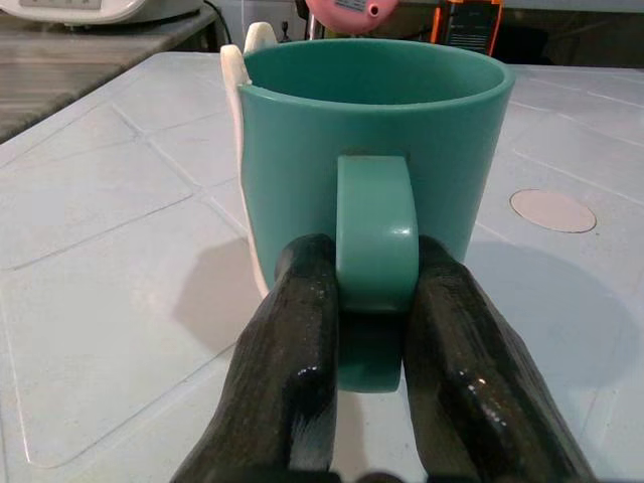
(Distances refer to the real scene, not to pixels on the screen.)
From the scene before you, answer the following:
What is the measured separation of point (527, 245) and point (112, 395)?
206mm

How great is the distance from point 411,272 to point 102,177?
251 mm

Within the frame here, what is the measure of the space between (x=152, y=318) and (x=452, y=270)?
0.443 feet

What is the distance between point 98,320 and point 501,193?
0.783 feet

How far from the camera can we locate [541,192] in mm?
269

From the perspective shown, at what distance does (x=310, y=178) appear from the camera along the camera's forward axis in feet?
0.32

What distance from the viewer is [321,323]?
6.3 centimetres

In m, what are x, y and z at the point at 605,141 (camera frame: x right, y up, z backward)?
(0.241, 0.081, -0.348)

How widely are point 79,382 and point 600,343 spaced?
0.20 m

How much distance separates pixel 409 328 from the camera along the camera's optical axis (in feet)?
0.24

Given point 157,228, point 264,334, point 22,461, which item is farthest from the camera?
point 157,228

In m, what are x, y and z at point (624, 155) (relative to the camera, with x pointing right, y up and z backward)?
(0.241, 0.065, -0.326)

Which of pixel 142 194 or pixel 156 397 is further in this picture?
pixel 142 194

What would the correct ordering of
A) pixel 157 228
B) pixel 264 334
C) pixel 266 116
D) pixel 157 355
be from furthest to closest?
pixel 157 228 → pixel 157 355 → pixel 266 116 → pixel 264 334

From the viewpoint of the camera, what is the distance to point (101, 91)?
40.6 centimetres

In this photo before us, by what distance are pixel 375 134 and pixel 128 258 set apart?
15.6cm

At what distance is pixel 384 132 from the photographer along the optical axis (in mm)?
86

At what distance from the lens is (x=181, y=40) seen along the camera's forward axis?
2.199ft

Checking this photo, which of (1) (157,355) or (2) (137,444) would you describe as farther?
(1) (157,355)

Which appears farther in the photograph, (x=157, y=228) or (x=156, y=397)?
(x=157, y=228)

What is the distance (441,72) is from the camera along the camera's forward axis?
148 millimetres

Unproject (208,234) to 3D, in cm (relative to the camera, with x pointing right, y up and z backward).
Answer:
(-6.0, 0.1, -21.5)

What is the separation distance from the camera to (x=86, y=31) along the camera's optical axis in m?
0.62
